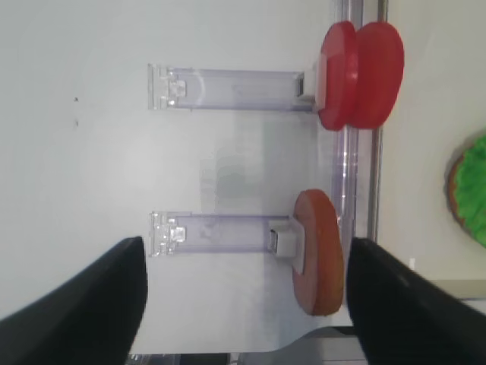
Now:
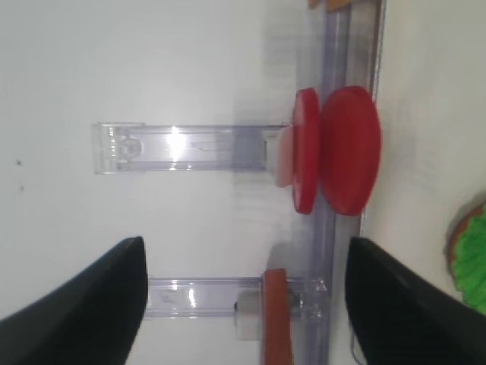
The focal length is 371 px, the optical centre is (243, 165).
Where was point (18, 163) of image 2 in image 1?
[76, 99]
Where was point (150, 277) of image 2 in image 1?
[190, 214]
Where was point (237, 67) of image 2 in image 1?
[274, 23]
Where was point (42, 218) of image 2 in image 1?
[91, 152]
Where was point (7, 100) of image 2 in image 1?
[72, 41]
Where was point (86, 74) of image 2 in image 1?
[146, 22]
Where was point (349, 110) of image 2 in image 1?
[378, 37]
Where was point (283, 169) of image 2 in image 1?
[321, 92]
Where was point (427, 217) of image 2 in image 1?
[429, 157]
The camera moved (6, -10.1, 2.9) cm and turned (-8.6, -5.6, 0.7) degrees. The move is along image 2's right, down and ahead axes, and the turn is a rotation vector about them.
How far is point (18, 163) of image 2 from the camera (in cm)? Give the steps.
In image 1: (76, 99)
Lens distortion: small
Corrected for the turn = (76, 99) rotated by (8.6, 5.6, -0.7) degrees = (111, 45)
Shift in y = 45 - 163 = -118 px
Pixels from centre = 45 - 165 = -120 px
Depth = (focal length * move down - pixels from centre * move ahead) / shift = (371 * (-10.1) - (-120) * 2.9) / (-118) = (-3747.1 - (-348)) / (-118) = -3399.1 / (-118) = 28.8 cm
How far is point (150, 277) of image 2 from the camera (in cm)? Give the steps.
In image 1: (190, 214)
Lens distortion: small
Corrected for the turn = (190, 214) rotated by (8.6, 5.6, -0.7) degrees = (227, 158)
Shift in y = 158 - 277 = -119 px
Pixels from centre = 158 - 165 = -7 px
Depth = (focal length * move down - pixels from centre * move ahead) / shift = (371 * (-10.1) - (-7) * 2.9) / (-119) = (-3747.1 - (-20.3)) / (-119) = -3726.8 / (-119) = 31.3 cm
